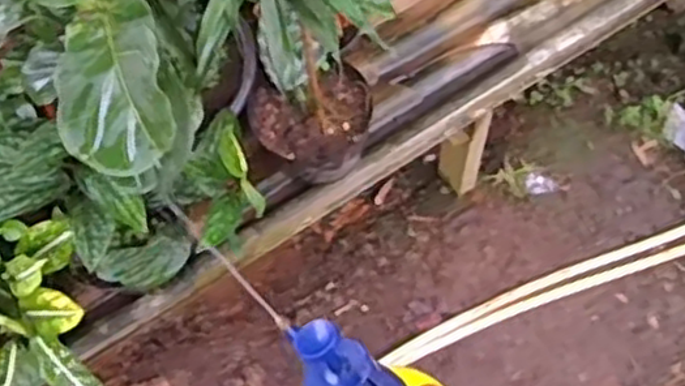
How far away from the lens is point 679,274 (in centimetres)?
169.5

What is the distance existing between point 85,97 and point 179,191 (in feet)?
1.29

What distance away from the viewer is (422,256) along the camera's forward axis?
1.75 m

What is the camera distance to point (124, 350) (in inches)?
69.66

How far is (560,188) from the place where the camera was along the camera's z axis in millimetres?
1793

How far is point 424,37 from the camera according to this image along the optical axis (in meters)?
1.46

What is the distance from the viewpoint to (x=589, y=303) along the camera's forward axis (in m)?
1.70

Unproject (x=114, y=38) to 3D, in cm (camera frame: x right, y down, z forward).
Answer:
(-22.2, -15.2, 83.0)

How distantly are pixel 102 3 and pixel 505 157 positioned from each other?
1.14 meters

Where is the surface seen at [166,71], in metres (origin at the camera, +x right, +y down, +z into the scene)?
(-0.182, -0.128, 0.884)

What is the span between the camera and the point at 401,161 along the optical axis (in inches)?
54.99

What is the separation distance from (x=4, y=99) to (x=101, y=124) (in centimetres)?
52.5

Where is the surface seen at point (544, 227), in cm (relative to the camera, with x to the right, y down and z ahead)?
(42.0, 6.9, 177.0)

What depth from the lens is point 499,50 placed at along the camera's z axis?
144.7 cm

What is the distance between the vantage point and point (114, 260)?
3.739ft

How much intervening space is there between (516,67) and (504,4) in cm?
12.0

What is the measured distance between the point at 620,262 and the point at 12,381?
1163mm
